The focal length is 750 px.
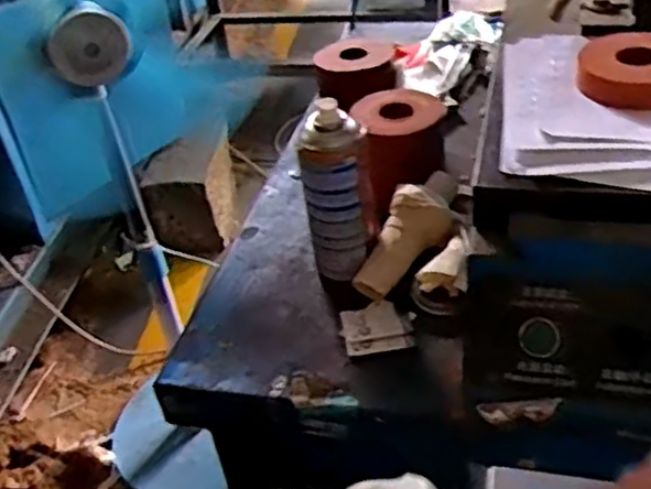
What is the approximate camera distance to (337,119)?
2.145 ft

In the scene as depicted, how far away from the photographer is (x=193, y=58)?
2.550m

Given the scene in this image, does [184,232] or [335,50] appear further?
[184,232]

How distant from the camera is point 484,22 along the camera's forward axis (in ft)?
3.671

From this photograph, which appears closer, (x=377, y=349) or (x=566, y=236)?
(x=566, y=236)

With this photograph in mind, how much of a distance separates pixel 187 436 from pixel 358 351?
2.900 feet

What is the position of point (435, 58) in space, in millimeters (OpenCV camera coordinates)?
(160, -270, 1072)

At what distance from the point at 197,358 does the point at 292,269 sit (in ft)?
0.457

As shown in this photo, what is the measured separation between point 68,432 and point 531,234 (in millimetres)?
1254

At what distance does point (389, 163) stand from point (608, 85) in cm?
21.9

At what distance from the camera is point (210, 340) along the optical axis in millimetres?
711

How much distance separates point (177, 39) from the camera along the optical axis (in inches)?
94.30

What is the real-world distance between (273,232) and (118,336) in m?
1.211

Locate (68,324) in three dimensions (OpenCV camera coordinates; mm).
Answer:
(-579, 178, 1740)

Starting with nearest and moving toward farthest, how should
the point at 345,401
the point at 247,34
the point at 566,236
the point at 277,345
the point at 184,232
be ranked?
the point at 566,236, the point at 345,401, the point at 277,345, the point at 184,232, the point at 247,34

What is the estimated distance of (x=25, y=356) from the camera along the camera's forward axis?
1.623 m

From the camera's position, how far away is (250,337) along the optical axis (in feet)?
2.350

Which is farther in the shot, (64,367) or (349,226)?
(64,367)

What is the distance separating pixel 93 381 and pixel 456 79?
105.0 centimetres

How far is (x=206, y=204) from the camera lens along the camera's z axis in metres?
1.831

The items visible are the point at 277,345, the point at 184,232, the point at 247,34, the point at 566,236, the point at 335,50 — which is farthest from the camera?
the point at 247,34

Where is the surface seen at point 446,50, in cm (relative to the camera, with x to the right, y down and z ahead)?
(18.1, -29.0, 109.9)

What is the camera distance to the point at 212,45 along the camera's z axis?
2.619m
